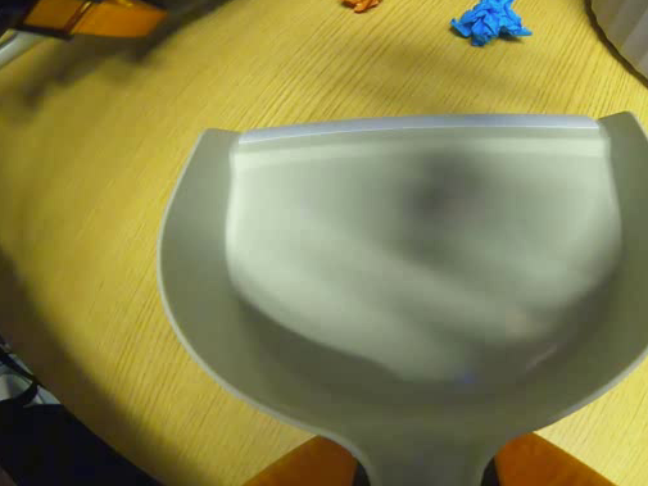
In camera coordinates, the surface at (475, 28) has a depth of 210 millimetres.
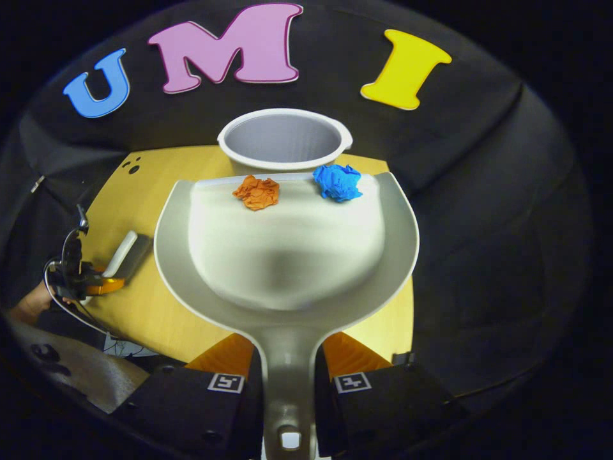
In camera coordinates, the grey plastic dustpan located at (287, 255) has a depth of 170 millimetres.
